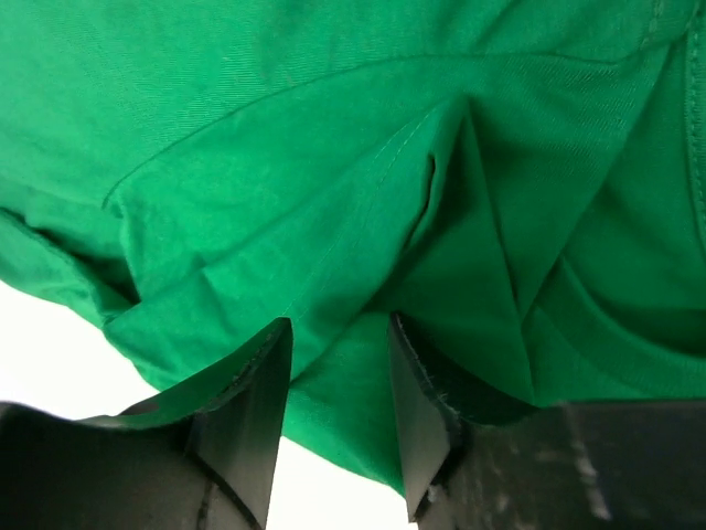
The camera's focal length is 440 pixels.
Centering the tool tip on the green cloth at pixel x=481, y=168 calls for a sideways translation of 3.6 centimetres right.
Only counting the approach direction, the green cloth at pixel x=481, y=168 is forward of the fingertip plane by 0.6 centimetres.
